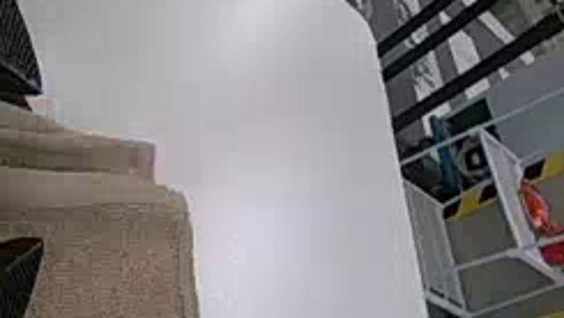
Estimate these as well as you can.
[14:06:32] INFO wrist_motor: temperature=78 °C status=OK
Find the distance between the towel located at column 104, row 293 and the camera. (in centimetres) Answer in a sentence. I'd estimate 25.4 centimetres.
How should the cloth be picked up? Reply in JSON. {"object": "beige folded cloth", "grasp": "pinch the folded layers together near an edge", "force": "gentle but firm", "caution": "lift slowly so it does not unfold"}
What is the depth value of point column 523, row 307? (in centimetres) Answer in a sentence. The camera is 196.4 centimetres from point column 523, row 307.
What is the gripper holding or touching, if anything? Possibly the beige cloth; contact isn't clear.
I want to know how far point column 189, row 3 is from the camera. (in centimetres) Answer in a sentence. I'd estimate 45.5 centimetres.
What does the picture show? A folded beige cloth lies on a white tabletop between dark gripper fingers, with a metal-framed rack and black-and-yellow striped tape off to the right.
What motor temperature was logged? The logged wrist motor temperature was 78 °C.
